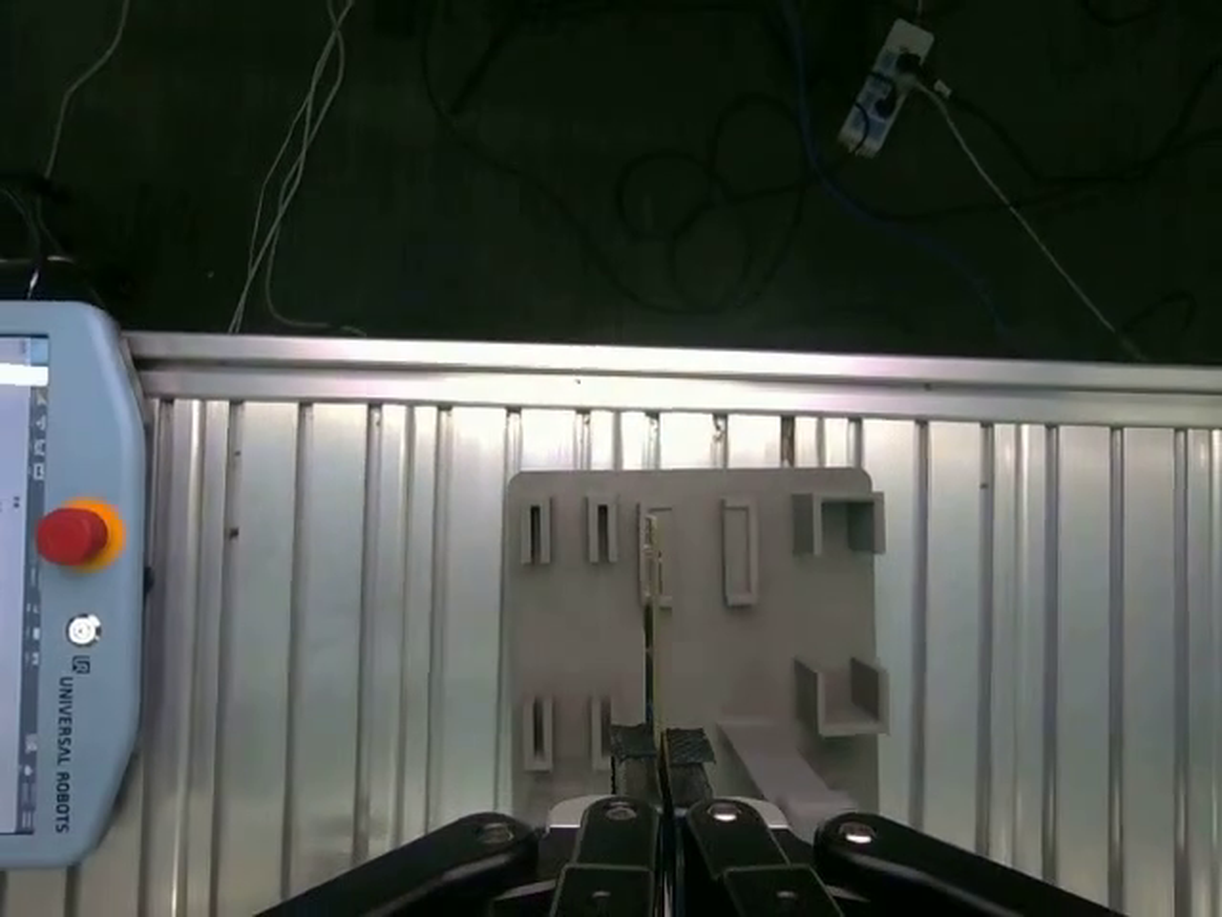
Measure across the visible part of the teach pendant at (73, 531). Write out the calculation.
Physical size: about 29.2 cm
Edge pixels: (73, 302), (73, 862)
Size in the image = 862 - 302 = 560 px
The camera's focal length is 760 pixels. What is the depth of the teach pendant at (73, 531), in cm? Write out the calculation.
Distance from the camera = focal length * physical size / size in the image = 760 * 29.2 / 560 = 39.6 cm
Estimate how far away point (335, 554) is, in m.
0.430
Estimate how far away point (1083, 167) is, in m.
1.318
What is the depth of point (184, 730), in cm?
42.4
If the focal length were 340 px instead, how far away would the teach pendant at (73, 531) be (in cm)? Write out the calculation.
Distance from the camera = focal length * physical size / size in the image = 340 * 29.2 / 560 = 17.7 cm
